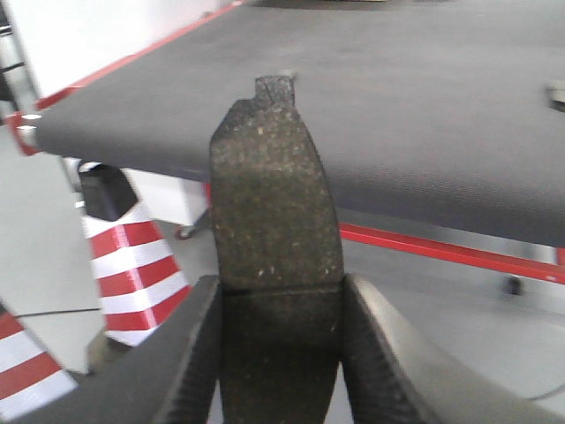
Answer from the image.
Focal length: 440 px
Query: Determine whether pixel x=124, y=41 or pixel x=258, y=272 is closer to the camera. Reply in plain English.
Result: Pixel x=258, y=272, I think.
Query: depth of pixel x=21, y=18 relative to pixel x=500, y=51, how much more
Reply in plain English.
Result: by 35.7 cm
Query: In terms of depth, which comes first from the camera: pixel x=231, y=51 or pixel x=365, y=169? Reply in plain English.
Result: The nearer one is pixel x=365, y=169.
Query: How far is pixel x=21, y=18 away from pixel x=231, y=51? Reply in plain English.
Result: I get 69.7 cm.
